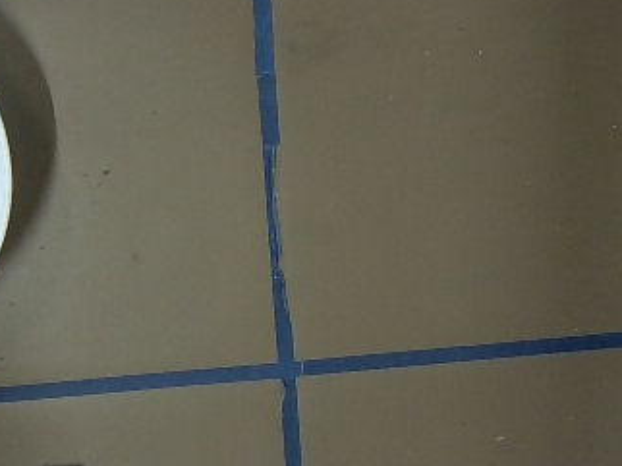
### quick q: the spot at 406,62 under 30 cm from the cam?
nope

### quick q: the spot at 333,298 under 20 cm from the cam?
nope

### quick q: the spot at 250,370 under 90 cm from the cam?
yep

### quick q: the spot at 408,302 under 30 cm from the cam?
nope

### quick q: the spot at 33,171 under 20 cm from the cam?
nope

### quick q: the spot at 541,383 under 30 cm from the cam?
nope

